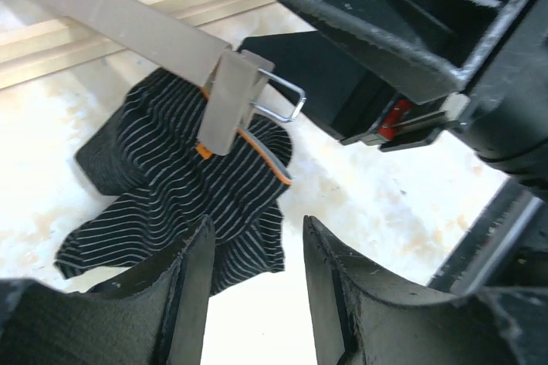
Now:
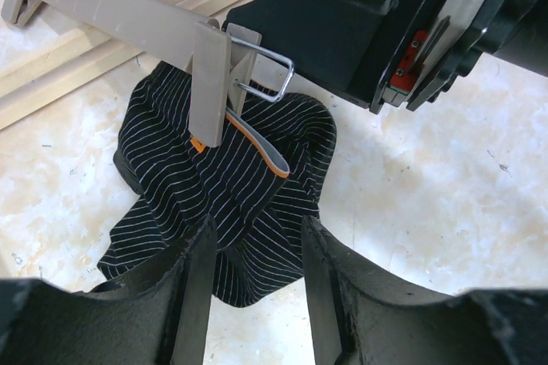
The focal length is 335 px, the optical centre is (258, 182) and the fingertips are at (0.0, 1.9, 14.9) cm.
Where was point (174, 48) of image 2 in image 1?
[193, 65]
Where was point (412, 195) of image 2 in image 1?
[339, 210]
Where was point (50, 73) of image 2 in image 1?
[14, 60]
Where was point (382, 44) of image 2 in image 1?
[361, 96]
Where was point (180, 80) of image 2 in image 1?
[187, 92]
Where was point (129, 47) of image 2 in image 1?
[104, 45]
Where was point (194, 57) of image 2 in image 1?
[217, 78]
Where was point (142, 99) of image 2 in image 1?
[136, 104]
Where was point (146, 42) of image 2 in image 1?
[158, 53]
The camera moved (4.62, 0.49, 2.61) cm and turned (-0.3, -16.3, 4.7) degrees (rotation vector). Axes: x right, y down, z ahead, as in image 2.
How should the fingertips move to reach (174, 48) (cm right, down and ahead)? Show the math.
Match in image 1: (193, 65)
Lens distortion: small
Corrected for the turn = (193, 65) rotated by (0.3, 16.3, -4.7) degrees = (280, 67)
Disparity in x = 280 − 174 = 106 px
Pixels from centre = 280 − 258 = 22 px
Depth = (focal length × move right − pixels from centre × move ahead) ÷ disparity = (335 × 4.62 − 22 × 2.61) ÷ 106 = (1547.7 − 57.42) ÷ 106 = 1490.28 ÷ 106 = 14.1 cm
Right of the camera = (x − centre x) × depth ÷ focal length = (174 − 258) × 14.1 ÷ 335 = -3.5 cm
Down from the camera = (y − centre y) × depth ÷ focal length = (48 − 182) × 14.1 ÷ 335 = -5.6 cm
From the fingertips = (right, down, depth) − fingertips = (-3.5, -5.6, 14.1) − (0.0, 1.9, 14.9) = (-3.5, -7.5, -0.8) cm
Between the fingers? no
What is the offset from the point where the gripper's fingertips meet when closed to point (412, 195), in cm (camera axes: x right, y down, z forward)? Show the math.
Match in image 1: (339, 210)
Lens distortion: small
Corrected for the turn = (339, 210) rotated by (0.3, 16.3, -4.7) degrees = (453, 200)
Disparity in x = 453 − 412 = 41 px
Pixels from centre = 453 − 258 = 195 px
Depth = (focal length × move right − pixels from centre × move ahead) ÷ disparity = (335 × 4.62 − 195 × 2.61) ÷ 41 = (1547.7 − 508.95) ÷ 41 = 1038.75 ÷ 41 = 25.3 cm
Right of the camera = (x − centre x) × depth ÷ focal length = (412 − 258) × 25.3 ÷ 335 = 11.6 cm
Down from the camera = (y − centre y) × depth ÷ focal length = (195 − 182) × 25.3 ÷ 335 = 1.0 cm
From the fingertips = (right, down, depth) − fingertips = (11.6, 1.0, 25.3) − (0.0, 1.9, 14.9) = (11.6, -0.9, 10.4) cm
Between the fingers? no
